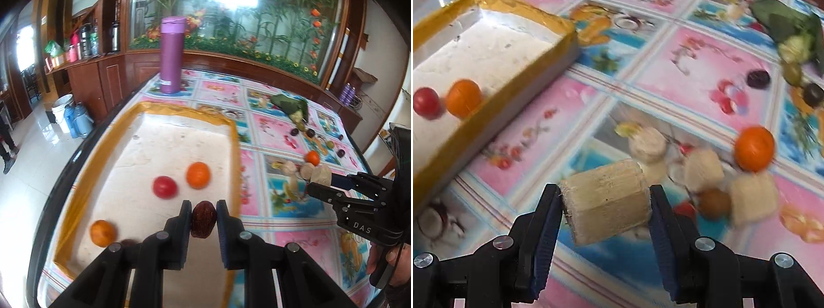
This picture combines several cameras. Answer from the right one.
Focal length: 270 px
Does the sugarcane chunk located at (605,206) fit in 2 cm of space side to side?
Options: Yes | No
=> No
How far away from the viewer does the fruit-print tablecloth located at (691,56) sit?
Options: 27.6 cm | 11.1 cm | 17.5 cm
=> 27.6 cm
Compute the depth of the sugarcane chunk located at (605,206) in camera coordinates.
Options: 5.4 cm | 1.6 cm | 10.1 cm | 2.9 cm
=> 10.1 cm
